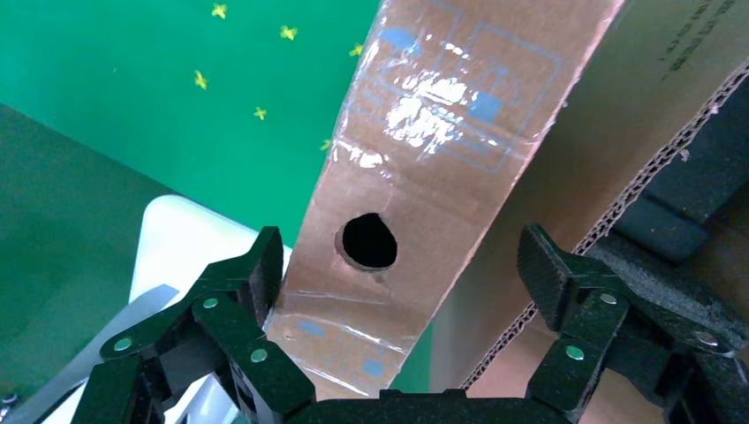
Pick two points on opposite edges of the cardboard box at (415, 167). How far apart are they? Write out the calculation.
True size ~ 4.8 cm
Opposite edges: (338, 123), (495, 213)
Size in the image = sqrt((495 - 338)**2 + (213 - 123)**2) = 181 px
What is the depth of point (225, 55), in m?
0.335
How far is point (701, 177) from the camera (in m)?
0.365
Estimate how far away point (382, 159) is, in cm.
10.3
